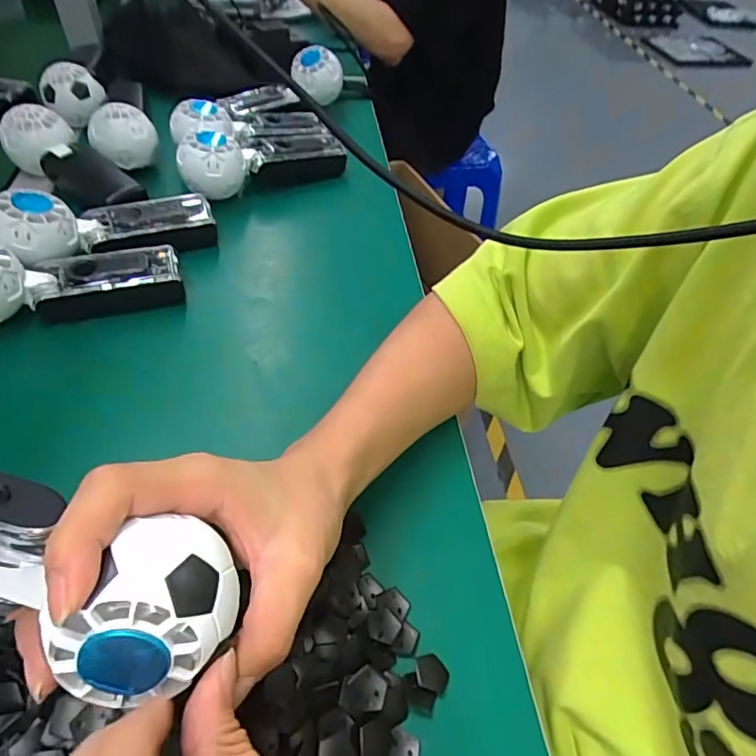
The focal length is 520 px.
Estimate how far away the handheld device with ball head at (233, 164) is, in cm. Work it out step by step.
Endpoints: (176, 161), (345, 167)
True span: about 17.7 cm
Apparent span = sqrt((345 - 176)^2 + (167 - 161)^2) = 169 px
Depth = focal length * true span / apparent span = 520 * 17.7 / 169 = 54.5 cm
